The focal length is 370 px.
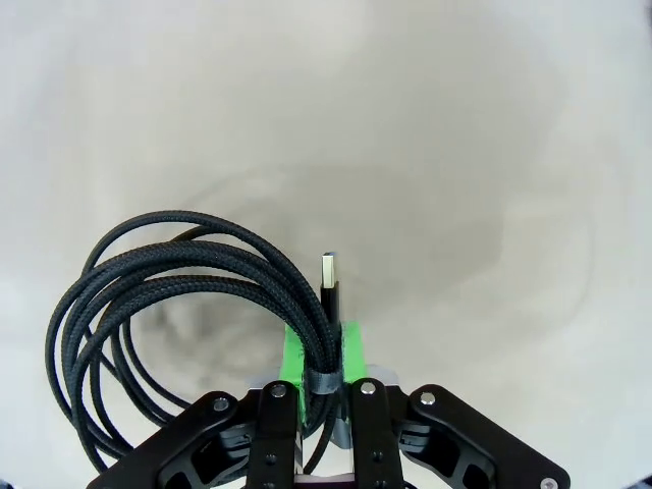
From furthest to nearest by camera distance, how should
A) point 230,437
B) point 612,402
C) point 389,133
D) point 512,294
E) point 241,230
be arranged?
1. point 612,402
2. point 512,294
3. point 389,133
4. point 241,230
5. point 230,437

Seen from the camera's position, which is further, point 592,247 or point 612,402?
point 612,402

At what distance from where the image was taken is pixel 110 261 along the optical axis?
11.8cm

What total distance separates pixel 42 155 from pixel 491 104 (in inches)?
8.95

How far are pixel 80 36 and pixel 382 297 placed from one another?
0.669ft

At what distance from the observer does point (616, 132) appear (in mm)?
155

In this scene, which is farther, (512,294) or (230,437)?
(512,294)

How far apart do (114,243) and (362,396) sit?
0.14 m

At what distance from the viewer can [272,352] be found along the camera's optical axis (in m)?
0.18

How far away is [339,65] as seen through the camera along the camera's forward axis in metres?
0.15

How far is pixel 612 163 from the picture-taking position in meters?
0.16

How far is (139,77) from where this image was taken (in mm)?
143

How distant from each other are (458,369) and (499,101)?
0.14m

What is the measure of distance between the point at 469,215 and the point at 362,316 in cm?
7.1

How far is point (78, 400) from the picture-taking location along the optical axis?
0.370ft

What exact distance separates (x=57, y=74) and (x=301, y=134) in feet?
0.44

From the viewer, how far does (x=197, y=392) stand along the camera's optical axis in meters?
0.19

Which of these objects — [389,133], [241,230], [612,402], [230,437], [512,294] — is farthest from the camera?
[612,402]

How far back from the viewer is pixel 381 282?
0.17 metres

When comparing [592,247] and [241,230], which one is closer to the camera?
[241,230]

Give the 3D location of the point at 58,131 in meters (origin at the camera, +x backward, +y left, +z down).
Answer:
(-0.147, 0.136, -0.061)

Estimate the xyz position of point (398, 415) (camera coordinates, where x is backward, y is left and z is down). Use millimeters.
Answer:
(-99, -22, 48)

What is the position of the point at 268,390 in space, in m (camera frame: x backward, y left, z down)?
(-0.106, 0.017, 0.042)
